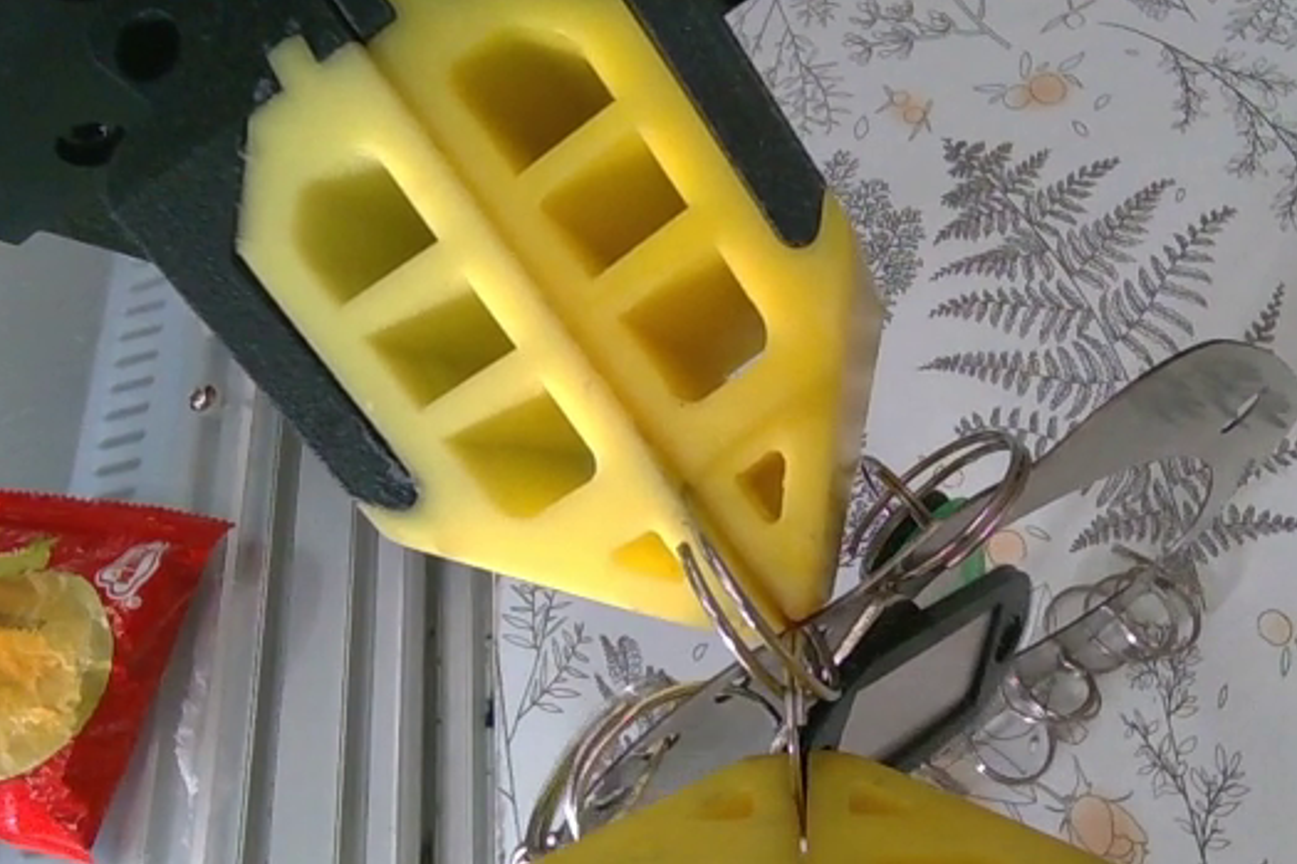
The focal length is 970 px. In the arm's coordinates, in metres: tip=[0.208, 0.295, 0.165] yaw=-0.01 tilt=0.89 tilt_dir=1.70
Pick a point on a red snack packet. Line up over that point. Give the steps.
Red snack packet: at (68, 662)
Spot straight below the gripper: (911, 856)
Error right in the picture: about -0.230 m
Error up in the picture: about 0.054 m
Picture right, in the arm's axes = (cos(yaw), sin(yaw)) = (cos(-0.01), sin(-0.01)) = (1.000, -0.010)
Picture up, in the arm's axes = (-sin(yaw), cos(yaw)) = (0.010, 1.000)
Move = error right * picture right + error up * picture up = -0.230 * (1.000, -0.010) + 0.054 * (0.010, 1.000) = (-0.229, 0.056) m
Goal = tip + move = (0.208, 0.295) + (-0.229, 0.056) = (-0.021, 0.351) m
Length of the move = sqrt((-0.229)^2 + 0.056^2) = 0.236 m
Lined up before the move (within 0.02 m)? 0.236 >= 0.02, so no
